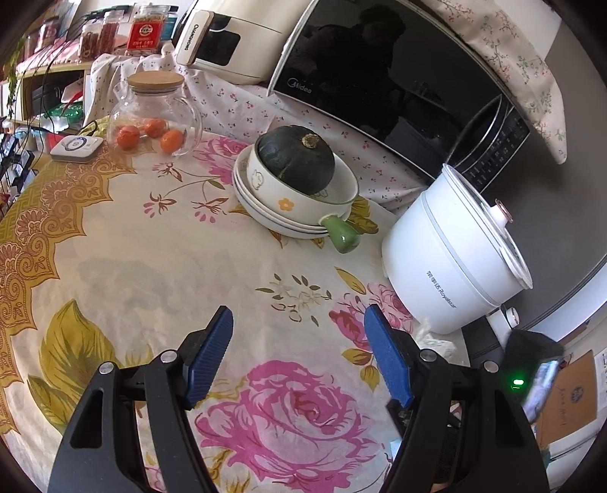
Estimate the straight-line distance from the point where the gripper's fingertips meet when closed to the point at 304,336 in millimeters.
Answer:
115

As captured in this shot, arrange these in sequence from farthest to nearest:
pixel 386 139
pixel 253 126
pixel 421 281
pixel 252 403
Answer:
1. pixel 253 126
2. pixel 386 139
3. pixel 421 281
4. pixel 252 403

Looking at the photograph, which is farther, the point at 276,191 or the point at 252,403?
the point at 276,191

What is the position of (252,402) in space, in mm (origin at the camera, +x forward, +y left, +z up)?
(170, 40, -132)

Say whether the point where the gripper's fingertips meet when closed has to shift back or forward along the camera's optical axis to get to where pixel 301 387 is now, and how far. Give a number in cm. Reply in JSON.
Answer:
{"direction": "forward", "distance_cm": 6.4}

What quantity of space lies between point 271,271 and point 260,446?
185 millimetres

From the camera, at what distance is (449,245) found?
24.0cm

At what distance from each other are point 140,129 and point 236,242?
0.271 metres

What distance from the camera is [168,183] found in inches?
10.73

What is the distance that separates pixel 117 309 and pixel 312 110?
0.418m

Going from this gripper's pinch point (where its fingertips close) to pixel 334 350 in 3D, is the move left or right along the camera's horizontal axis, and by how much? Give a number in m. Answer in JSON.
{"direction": "right", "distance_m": 0.039}

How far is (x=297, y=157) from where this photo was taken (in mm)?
248

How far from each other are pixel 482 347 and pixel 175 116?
2.723ft

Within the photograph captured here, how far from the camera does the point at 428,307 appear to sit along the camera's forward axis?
0.279 meters

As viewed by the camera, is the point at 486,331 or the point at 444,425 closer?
the point at 444,425

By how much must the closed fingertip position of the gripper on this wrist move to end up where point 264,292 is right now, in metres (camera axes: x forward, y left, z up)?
(0.113, 0.036, -0.009)

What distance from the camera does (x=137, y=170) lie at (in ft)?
0.851

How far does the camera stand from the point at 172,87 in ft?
0.699

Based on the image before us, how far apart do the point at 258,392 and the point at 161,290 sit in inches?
5.13

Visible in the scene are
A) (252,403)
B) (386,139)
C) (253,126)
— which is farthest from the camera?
(253,126)

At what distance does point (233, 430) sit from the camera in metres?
0.147

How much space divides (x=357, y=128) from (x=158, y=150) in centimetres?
33.1

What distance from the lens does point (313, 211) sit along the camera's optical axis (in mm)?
260

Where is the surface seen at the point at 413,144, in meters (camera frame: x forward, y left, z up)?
(0.343, -0.201, 0.186)

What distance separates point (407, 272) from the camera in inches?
11.61

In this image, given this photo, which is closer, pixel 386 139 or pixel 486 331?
pixel 386 139

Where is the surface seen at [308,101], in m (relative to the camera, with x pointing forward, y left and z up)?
(0.317, -0.015, 0.237)
